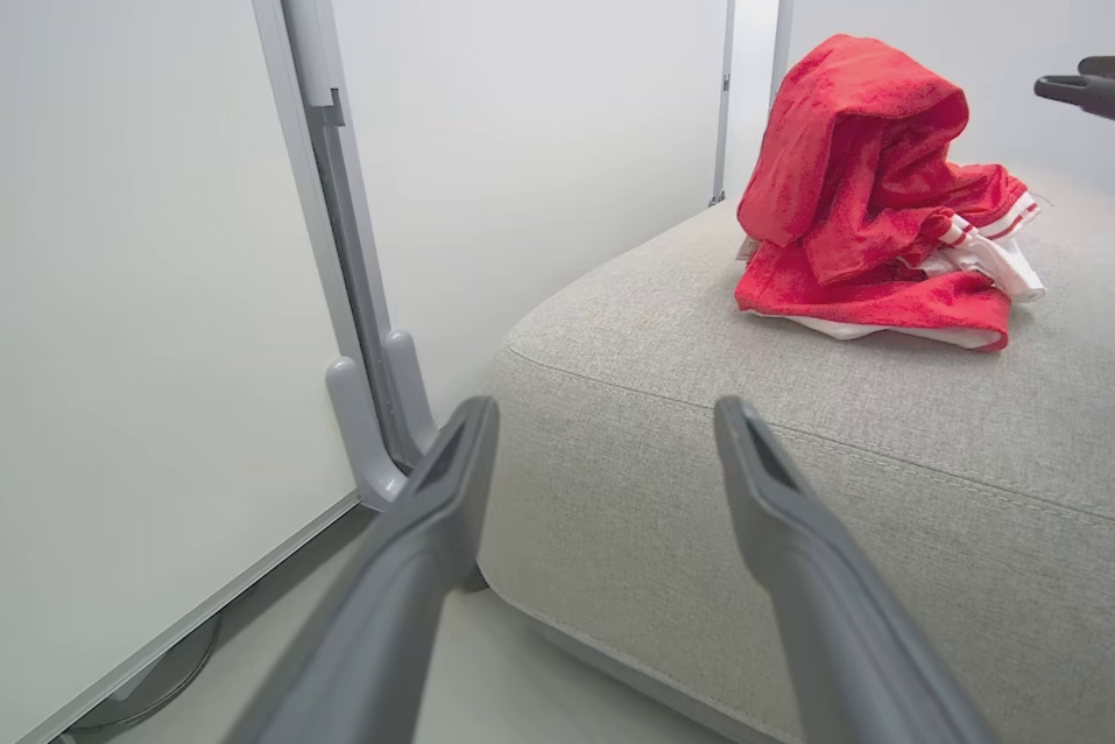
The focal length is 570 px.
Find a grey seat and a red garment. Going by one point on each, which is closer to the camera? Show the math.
Grey seat: at (1091, 485), depth ≈ 25.9 cm
Red garment: at (858, 190), depth ≈ 32.6 cm
Compare the depths: 25.9 < 32.6
Closer to the camera: grey seat
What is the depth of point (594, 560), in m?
0.392
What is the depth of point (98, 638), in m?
0.450
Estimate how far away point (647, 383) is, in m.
0.361
